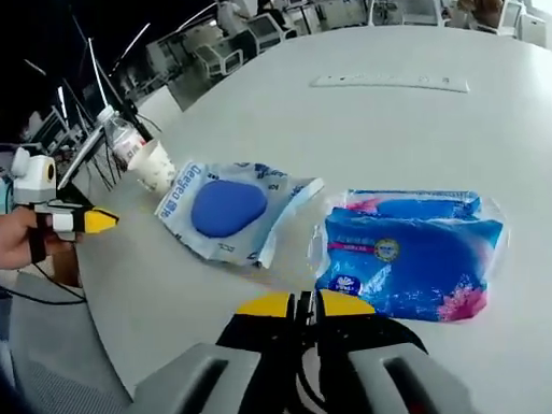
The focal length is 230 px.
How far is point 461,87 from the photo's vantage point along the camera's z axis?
0.233m

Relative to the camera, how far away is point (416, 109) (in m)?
0.242

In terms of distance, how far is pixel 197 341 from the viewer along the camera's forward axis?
0.172 metres

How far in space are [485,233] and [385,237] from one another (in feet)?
0.242

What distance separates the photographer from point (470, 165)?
6.42 inches

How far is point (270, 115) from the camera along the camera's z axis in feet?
1.219

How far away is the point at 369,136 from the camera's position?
0.246 m

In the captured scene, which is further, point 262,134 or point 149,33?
point 149,33

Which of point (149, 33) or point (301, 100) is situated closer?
point (301, 100)

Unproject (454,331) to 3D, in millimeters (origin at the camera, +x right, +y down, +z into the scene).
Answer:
(115, 88, 100)

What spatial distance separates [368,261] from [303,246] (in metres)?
0.060

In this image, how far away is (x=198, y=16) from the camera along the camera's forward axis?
3.446 metres

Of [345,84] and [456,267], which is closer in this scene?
[456,267]

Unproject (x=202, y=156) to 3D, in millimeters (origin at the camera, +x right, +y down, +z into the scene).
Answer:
(-128, -86, 375)

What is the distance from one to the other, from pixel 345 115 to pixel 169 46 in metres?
5.393

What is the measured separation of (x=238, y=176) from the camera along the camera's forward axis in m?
0.277

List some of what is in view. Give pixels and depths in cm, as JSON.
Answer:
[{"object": "white strip", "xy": [390, 82], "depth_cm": 30.5}, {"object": "blue tissue pack", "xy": [410, 260], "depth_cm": 13.5}]

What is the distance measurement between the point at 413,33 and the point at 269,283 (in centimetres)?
78.4
